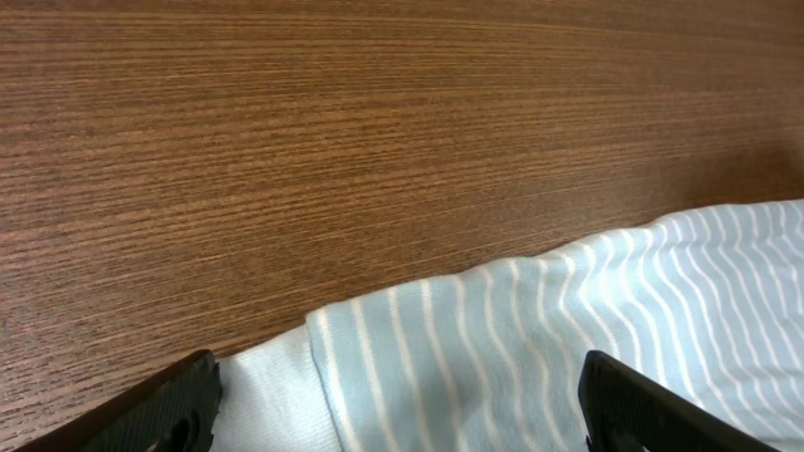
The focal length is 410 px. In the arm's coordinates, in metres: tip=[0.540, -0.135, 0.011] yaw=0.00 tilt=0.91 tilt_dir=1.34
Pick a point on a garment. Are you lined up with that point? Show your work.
Garment: pixel (440, 358)
Spot straight below the gripper: (377, 377)
Gap right in the picture ≈ 0.019 m
Gap up in the picture ≈ 0.006 m
Picture right, in the arm's axes = (cos(yaw), sin(yaw)) = (cos(0.00), sin(0.00)) = (1.000, 0.000)
Picture up, in the arm's axes = (-sin(yaw), cos(yaw)) = (0.000, 1.000)
Move = gap right × picture right + gap up × picture up = 0.019 × (1.000, 0.000) + 0.006 × (0.000, 1.000) = (0.019, 0.006) m
Goal = tip + move = (0.540, -0.135) + (0.019, 0.006) = (0.559, -0.129) m
Length of the move = √(0.019² + 0.006²) = 0.01992 m
Lined up (within 0.02 m)? 0.01992 < 0.02, so yes
